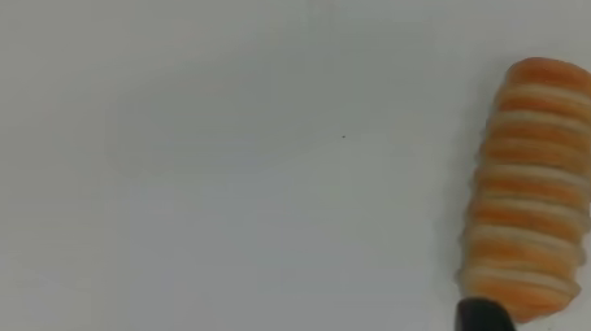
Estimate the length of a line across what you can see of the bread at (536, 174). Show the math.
Physical size ≈ 14.3 cm
Edge pixels: (511, 313), (558, 61)
Size in the image = sqrt((558 - 511)^2 + (313 - 61)^2) = 256 px
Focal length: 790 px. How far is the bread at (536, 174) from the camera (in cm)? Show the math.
Distance = focal length * physical size / size in the image = 790 * 14.3 / 256 = 44.1 cm
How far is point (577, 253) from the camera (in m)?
0.41
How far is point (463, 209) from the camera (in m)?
0.46
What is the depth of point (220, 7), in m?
0.52
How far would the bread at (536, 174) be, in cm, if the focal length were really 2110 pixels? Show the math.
Distance = focal length * physical size / size in the image = 2110 * 14.3 / 256 = 117.9 cm
